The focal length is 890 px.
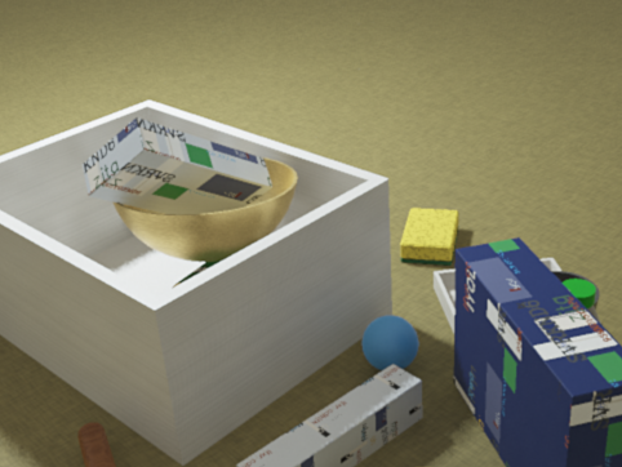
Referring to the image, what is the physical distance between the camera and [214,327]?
30.91 inches

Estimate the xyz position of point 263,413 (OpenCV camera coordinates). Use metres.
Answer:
(-0.045, 0.174, 0.864)

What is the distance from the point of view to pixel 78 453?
83.3cm

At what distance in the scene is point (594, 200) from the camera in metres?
1.20

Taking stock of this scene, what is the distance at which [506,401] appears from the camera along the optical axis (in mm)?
750

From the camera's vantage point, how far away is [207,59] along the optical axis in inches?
72.63

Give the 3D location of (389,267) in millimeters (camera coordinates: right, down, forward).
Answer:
(84, 37, 959)

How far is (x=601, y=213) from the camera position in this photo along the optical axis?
1.17 metres

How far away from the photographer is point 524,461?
733mm

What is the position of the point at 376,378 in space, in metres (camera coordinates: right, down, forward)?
(0.060, 0.134, 0.827)

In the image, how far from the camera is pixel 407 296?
1.03 meters

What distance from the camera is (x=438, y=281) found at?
1.01 m
